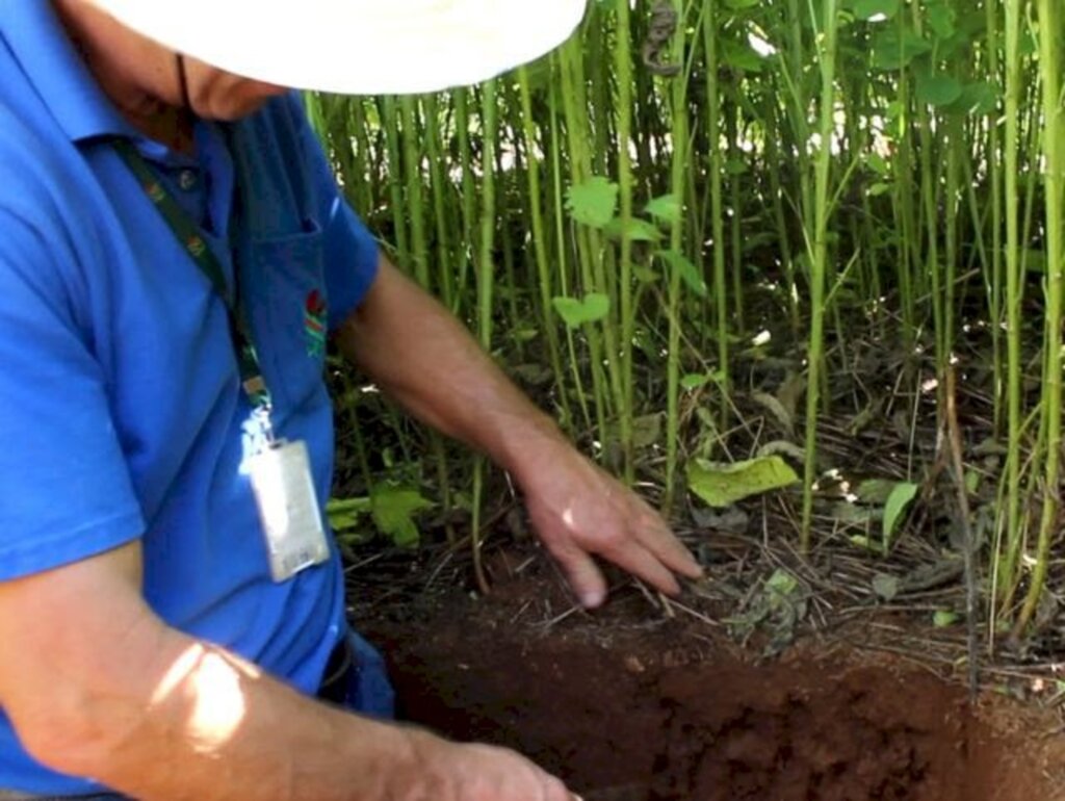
The actual distance between the id badge seen at (289, 508) and the green lanyard seen at (211, 274) is close to 0.20 meters.
As far as I can tell, the id badge is 2.03 meters from the camera.
The overall length of the id badge works out to 0.10 meters.
